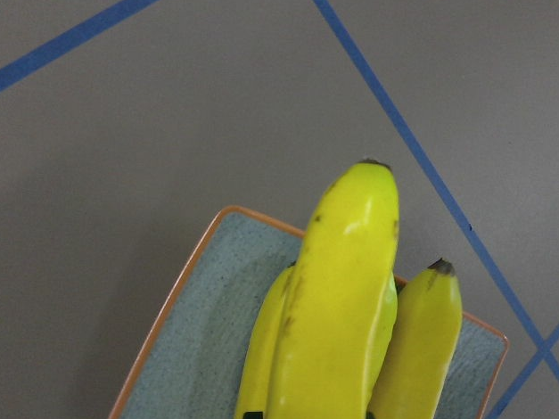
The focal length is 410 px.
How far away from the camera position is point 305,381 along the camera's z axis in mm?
137

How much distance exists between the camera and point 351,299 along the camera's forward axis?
140 mm

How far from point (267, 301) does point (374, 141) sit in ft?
0.508

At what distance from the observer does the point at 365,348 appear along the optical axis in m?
0.140

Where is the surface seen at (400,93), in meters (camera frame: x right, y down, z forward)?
(0.093, -0.089, 0.317)

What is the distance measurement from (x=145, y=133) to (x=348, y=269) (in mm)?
168

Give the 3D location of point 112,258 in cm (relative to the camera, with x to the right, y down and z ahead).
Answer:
(-9.9, 2.9, 24.6)

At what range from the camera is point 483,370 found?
10.29 inches

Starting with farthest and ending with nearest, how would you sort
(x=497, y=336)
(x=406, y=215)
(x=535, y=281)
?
1. (x=535, y=281)
2. (x=406, y=215)
3. (x=497, y=336)

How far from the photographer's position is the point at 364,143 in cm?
30.5

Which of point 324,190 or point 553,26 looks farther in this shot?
point 553,26

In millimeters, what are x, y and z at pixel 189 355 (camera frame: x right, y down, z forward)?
(-46, 75, 212)

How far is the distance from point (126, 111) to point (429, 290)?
0.202 meters

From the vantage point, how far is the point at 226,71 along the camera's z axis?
272mm

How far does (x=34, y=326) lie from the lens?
0.764 ft

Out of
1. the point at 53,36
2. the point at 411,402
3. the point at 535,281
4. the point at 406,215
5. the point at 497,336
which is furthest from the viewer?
the point at 535,281

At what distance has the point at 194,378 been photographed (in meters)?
0.217

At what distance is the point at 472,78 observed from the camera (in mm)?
341

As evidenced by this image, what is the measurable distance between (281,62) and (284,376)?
0.705ft

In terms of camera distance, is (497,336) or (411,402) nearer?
(411,402)

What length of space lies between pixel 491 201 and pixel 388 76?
13.7cm

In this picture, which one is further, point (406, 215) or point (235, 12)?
point (406, 215)

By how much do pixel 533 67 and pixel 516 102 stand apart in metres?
0.040
